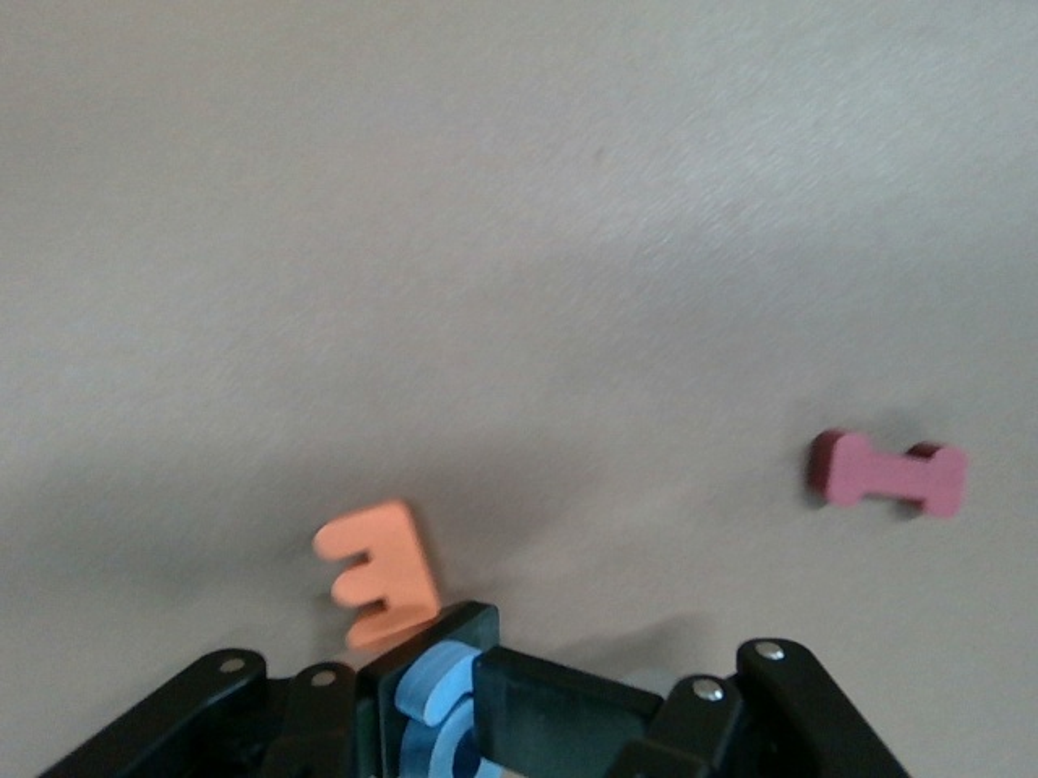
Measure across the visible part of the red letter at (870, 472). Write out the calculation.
Actual size ~ 3.5 cm
Endpoints: (808, 463), (965, 486)
Apparent size = sqrt((965 - 808)**2 + (486 - 463)**2) = 159 px
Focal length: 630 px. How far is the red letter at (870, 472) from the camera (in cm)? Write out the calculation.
Depth = focal length * actual size / apparent size = 630 * 3.5 / 159 = 13.9 cm
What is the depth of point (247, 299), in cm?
14.4
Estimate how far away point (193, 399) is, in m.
0.145
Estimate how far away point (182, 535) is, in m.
0.147
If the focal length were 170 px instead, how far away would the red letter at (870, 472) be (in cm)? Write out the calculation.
Depth = focal length * actual size / apparent size = 170 * 3.5 / 159 = 3.7 cm
